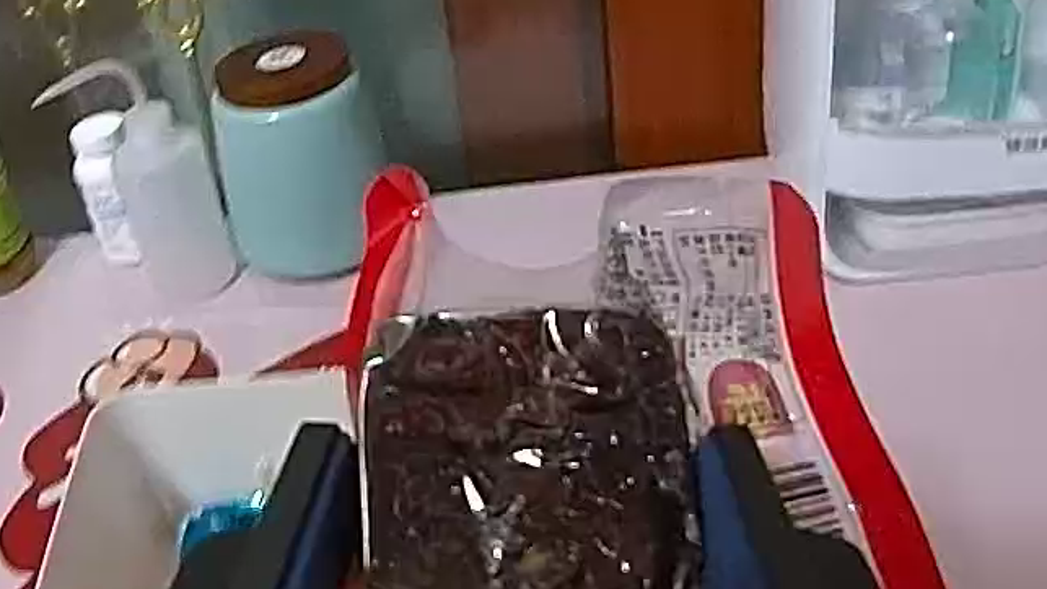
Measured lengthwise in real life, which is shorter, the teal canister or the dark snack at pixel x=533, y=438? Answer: dark snack
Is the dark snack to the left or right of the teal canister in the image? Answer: right
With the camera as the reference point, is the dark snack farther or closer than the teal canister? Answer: closer
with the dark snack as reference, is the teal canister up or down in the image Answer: up
